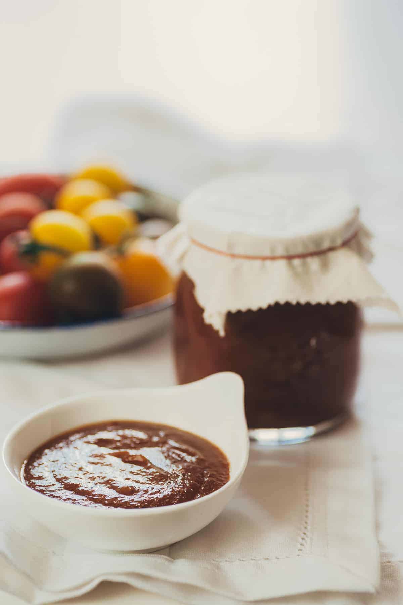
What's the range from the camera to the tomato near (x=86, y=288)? About 63.6 cm.
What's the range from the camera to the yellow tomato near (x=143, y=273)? About 66.8 cm.
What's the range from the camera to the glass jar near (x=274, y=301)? About 52.9 cm.
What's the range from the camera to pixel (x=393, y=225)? About 78.0 cm.
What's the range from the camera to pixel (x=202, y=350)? About 56.8 cm.
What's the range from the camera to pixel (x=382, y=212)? About 79.8 cm.
